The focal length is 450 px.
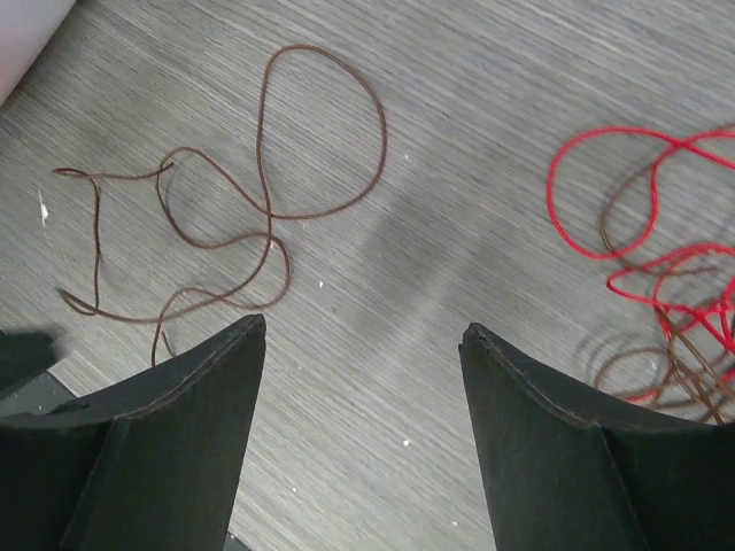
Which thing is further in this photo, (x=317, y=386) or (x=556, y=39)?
(x=317, y=386)

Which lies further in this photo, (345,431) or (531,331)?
(345,431)

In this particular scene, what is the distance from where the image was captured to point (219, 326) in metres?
0.260

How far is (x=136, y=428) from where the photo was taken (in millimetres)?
69

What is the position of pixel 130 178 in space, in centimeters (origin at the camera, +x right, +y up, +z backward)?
(-14.1, 5.7, -26.3)

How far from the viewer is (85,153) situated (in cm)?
27.1

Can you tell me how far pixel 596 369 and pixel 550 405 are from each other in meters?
0.143

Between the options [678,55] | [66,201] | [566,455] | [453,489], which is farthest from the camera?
[66,201]

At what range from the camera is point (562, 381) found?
0.306ft

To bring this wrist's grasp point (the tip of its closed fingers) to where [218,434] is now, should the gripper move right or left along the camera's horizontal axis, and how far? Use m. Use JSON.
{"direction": "left", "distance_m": 0.033}

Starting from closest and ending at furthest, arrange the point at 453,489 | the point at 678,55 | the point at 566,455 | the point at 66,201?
the point at 566,455
the point at 678,55
the point at 453,489
the point at 66,201

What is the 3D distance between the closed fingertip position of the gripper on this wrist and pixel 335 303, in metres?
0.088

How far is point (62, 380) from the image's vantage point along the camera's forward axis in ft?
1.000

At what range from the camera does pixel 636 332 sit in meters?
0.195

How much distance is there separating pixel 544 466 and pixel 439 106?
168 mm

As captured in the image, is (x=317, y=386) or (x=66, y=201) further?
(x=66, y=201)

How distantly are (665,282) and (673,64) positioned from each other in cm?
8.8

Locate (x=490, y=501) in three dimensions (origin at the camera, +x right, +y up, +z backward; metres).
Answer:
(0.031, -0.057, -0.113)

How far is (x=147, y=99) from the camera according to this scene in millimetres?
252

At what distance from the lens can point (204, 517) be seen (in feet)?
0.322

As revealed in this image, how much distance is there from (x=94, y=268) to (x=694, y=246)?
322 mm

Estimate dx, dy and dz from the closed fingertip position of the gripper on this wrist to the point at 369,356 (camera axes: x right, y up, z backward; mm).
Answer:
(3, -24, -85)

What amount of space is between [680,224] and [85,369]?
1.140 feet

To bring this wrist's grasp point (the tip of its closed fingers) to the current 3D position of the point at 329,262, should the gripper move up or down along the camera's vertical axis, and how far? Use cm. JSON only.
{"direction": "up", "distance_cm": 2.5}

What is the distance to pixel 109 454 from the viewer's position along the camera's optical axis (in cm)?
6.2

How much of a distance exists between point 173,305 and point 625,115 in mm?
252

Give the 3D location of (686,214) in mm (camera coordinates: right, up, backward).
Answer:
(131, 25, -183)
